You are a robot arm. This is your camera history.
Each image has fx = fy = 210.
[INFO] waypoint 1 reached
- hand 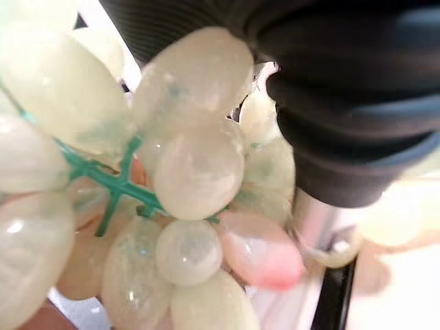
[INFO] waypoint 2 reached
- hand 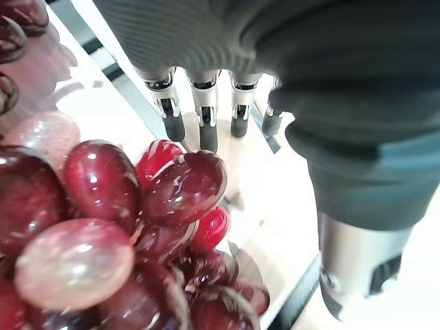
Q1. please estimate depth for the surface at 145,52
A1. 3.4 inches

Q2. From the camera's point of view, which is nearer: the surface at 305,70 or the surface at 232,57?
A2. the surface at 305,70

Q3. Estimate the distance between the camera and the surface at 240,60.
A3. 2.9 inches

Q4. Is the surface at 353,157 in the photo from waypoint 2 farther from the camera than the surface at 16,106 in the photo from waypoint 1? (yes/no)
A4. no

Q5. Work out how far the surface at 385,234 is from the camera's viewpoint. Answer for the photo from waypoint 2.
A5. 2.5 inches

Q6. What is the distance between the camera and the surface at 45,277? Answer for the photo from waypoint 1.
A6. 2.7 inches

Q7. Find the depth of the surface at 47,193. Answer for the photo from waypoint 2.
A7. 3.3 inches

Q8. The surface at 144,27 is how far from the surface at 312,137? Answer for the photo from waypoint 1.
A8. 2.3 inches

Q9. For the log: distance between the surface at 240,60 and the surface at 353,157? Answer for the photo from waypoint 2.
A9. 1.9 inches

